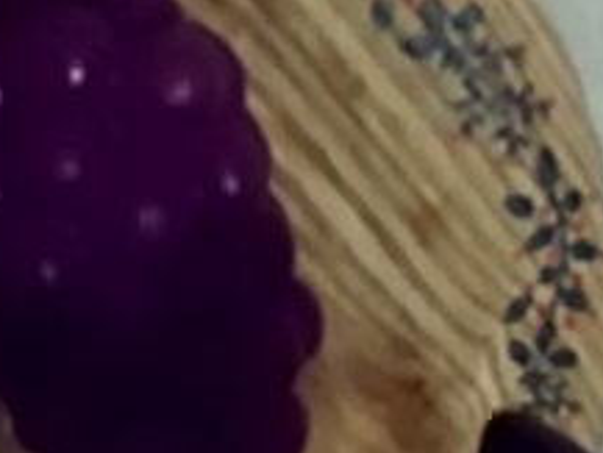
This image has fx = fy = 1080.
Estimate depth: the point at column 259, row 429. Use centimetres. 18.3 cm
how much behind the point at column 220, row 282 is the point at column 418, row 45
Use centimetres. 4.9 cm
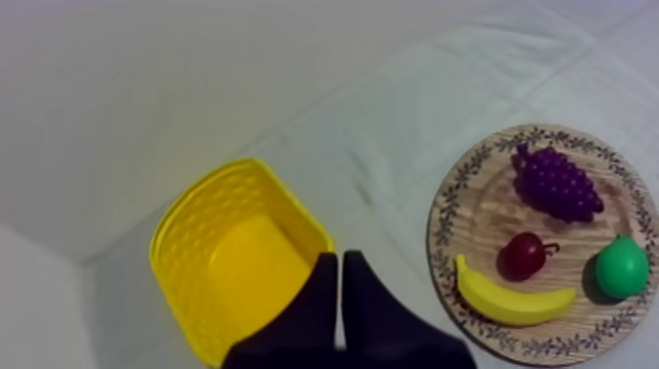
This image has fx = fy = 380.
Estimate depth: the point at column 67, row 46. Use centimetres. 37.2 cm
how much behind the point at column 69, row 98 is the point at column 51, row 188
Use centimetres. 6.6 cm
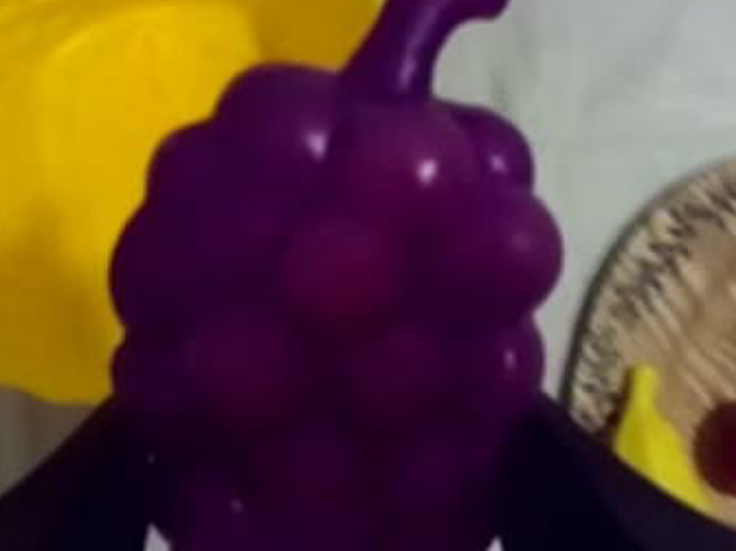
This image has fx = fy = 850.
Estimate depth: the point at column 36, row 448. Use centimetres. 37.7 cm
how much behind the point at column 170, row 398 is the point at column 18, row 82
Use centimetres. 28.4 cm
